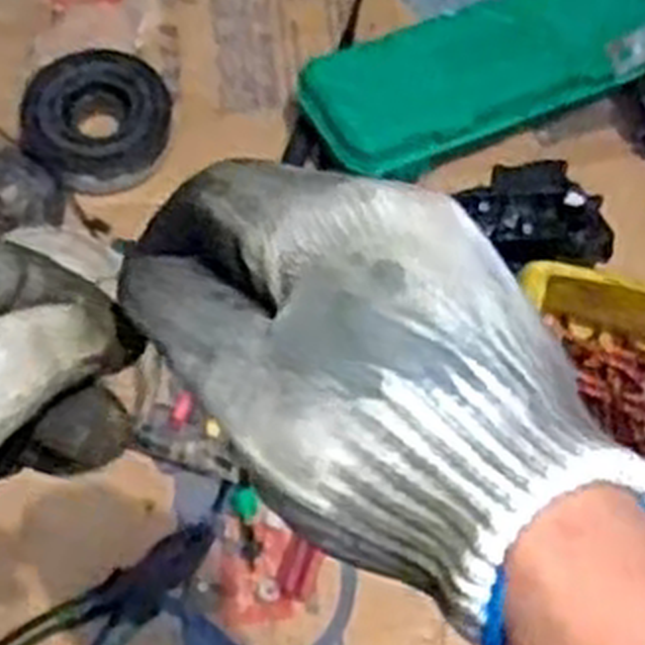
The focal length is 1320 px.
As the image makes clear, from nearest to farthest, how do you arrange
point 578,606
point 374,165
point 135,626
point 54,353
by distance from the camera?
point 578,606, point 54,353, point 135,626, point 374,165

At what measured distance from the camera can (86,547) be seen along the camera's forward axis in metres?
0.834

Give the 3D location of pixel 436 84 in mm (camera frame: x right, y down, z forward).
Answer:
(81, -169, 931)

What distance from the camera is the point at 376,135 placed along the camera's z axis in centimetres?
91.0

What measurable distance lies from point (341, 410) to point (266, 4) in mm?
810

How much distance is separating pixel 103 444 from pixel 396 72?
61.4 centimetres

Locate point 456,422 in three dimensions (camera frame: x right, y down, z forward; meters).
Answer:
(0.028, 0.021, 0.278)

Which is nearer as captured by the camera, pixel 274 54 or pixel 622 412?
pixel 622 412

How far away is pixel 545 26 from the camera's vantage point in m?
0.960

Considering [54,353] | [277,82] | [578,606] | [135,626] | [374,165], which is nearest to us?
[578,606]

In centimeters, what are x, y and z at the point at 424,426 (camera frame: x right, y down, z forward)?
(2.2, 2.2, 27.9)

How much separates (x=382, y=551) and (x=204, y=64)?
78.1cm

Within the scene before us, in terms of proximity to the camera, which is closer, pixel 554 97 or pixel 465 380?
pixel 465 380

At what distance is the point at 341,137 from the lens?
917 millimetres

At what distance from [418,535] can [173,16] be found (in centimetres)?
82.7

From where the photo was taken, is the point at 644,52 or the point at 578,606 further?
the point at 644,52

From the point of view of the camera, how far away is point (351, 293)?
11.36 inches

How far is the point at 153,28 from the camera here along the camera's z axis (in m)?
1.040

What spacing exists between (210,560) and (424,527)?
569 mm

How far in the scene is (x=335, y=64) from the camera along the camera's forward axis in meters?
0.939

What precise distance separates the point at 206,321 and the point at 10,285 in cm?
5.4

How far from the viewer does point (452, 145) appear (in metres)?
0.927

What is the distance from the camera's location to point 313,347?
289mm
